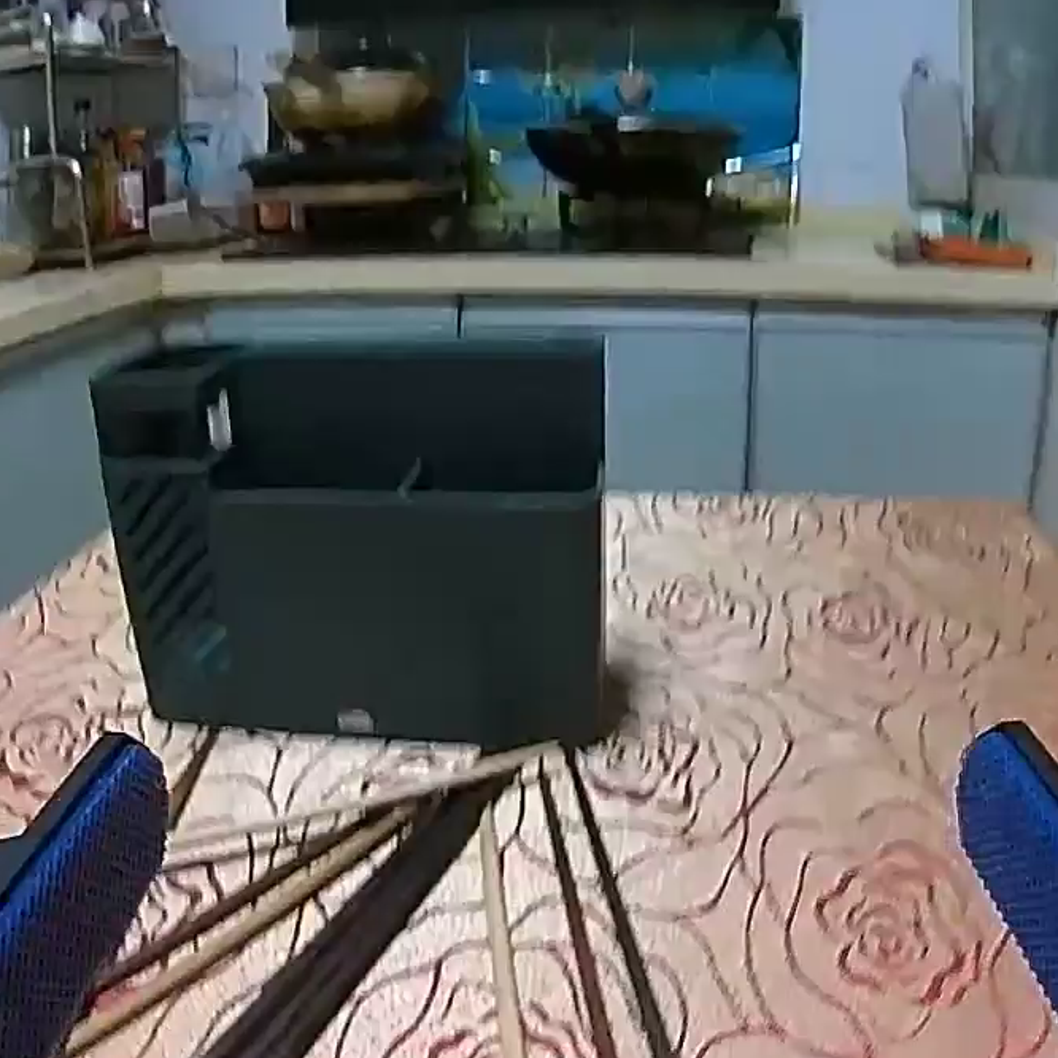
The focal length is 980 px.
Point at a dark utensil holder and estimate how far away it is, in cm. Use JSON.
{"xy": [351, 536], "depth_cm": 37.5}
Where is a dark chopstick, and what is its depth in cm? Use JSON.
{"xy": [582, 952], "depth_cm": 29.1}
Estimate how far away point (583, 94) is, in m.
1.628
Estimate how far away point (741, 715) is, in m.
0.426
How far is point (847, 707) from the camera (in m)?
0.428
